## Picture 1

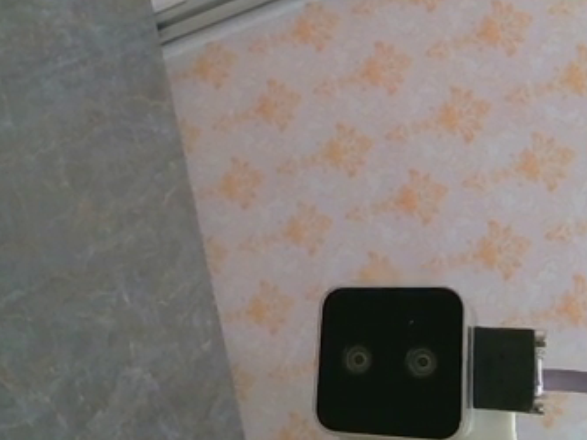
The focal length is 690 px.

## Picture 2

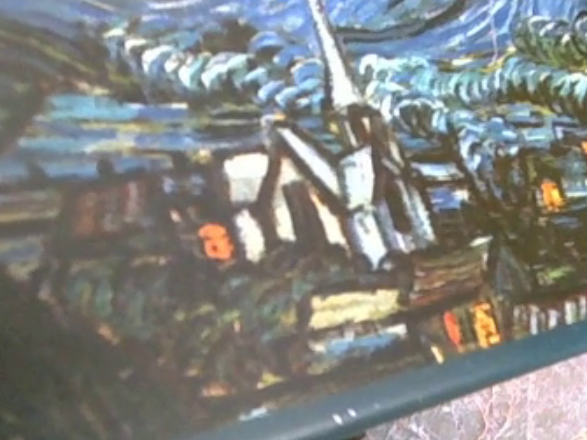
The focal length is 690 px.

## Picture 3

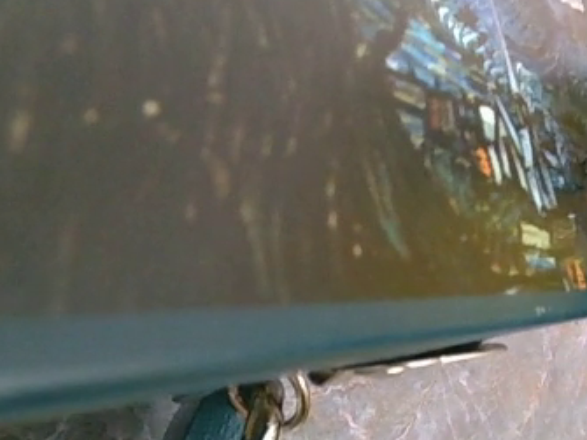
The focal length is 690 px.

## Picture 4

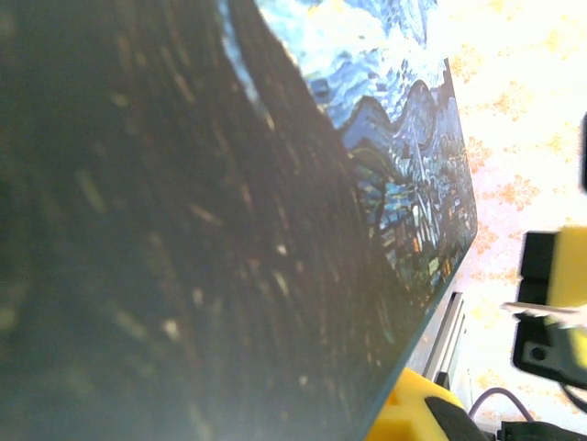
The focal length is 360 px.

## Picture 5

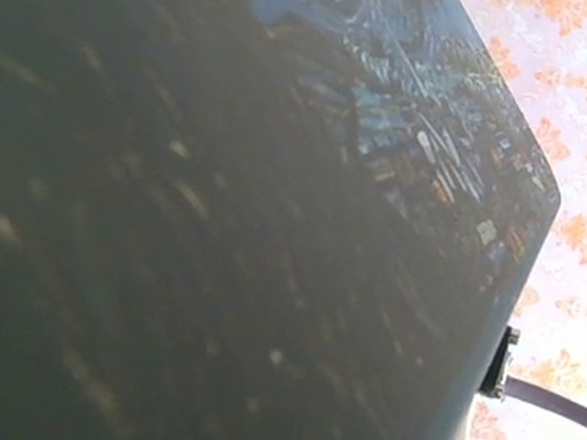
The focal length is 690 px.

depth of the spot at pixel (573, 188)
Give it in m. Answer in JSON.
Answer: {"answer_m": 0.665}
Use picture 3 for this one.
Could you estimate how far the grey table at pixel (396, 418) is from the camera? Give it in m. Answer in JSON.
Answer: {"answer_m": 0.177}
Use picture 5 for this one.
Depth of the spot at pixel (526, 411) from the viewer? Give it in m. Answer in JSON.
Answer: {"answer_m": 0.663}
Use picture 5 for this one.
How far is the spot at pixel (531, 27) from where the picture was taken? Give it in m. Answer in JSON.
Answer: {"answer_m": 0.681}
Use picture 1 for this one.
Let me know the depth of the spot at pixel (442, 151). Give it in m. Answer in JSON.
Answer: {"answer_m": 0.702}
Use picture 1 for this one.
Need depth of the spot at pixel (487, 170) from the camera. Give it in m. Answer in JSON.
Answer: {"answer_m": 0.686}
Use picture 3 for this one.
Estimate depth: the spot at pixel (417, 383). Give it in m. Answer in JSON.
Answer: {"answer_m": 0.192}
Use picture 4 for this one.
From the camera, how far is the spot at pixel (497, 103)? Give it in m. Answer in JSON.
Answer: {"answer_m": 0.549}
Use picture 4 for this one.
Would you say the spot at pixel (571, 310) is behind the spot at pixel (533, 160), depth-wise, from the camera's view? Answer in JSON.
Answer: {"answer": false}
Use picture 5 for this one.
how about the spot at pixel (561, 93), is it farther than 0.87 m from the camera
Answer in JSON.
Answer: {"answer": false}
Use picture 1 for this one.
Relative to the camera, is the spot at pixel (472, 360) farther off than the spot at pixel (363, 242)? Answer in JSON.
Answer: {"answer": false}
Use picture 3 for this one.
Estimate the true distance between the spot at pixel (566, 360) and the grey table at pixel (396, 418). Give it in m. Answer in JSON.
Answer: {"answer_m": 0.151}
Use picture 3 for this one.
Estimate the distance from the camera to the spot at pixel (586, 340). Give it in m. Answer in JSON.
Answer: {"answer_m": 0.326}
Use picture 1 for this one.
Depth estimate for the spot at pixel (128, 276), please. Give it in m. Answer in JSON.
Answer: {"answer_m": 0.557}
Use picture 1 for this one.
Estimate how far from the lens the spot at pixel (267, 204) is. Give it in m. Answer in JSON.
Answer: {"answer_m": 0.756}
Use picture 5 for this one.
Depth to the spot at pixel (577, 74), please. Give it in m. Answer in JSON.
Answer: {"answer_m": 0.670}
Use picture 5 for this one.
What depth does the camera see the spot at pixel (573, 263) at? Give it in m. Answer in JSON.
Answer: {"answer_m": 0.661}
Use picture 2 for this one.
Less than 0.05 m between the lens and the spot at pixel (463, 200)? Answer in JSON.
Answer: {"answer": false}
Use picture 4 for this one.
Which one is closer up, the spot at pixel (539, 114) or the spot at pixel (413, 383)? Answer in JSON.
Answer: {"answer": "spot at pixel (413, 383)"}
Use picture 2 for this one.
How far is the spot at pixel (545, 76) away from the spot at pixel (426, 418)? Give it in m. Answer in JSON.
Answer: {"answer_m": 0.089}
